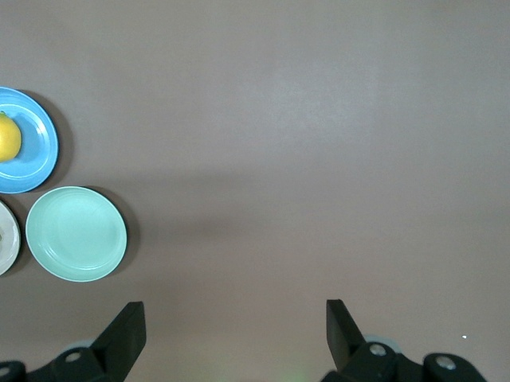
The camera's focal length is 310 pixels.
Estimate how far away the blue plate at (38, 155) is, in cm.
59.4
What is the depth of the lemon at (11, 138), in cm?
56.6
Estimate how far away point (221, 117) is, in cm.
59.2
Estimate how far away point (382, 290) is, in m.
0.658
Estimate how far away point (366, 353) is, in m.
0.102
